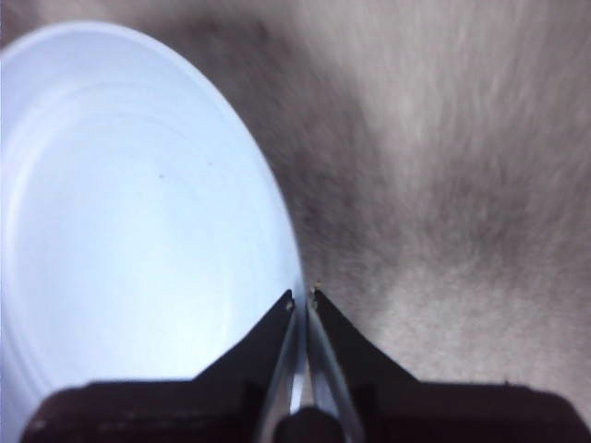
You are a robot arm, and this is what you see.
Could you check which is nearer to the camera, the point at (x=531, y=36) or the point at (x=12, y=93)? Tell me briefly.
Should be the point at (x=531, y=36).

What's the front-to-back distance from the point at (x=404, y=174) to the point at (x=14, y=42), relative to the camera in inches? Tell me briefly.
Close to 3.3 inches.

What's the camera depth reading for the point at (x=479, y=130) in inches? Tell me briefly.
5.8 inches or so.

Less than 3 inches between the lens and the point at (x=568, y=27)?
No

Estimate, in the real 3D scene, the distance from the point at (x=535, y=158) to the point at (x=404, y=174). [inches] Answer in a sentence.
That's roughly 1.7 inches.

I'd like the distance from the camera to the point at (x=535, y=158). [inches] Tell me briefly.
Looks like 5.6 inches.

what's the real distance the point at (x=14, y=42) to the point at (x=12, y=93)
[inches] Tell me briefly.
Estimated: 3.7 inches.

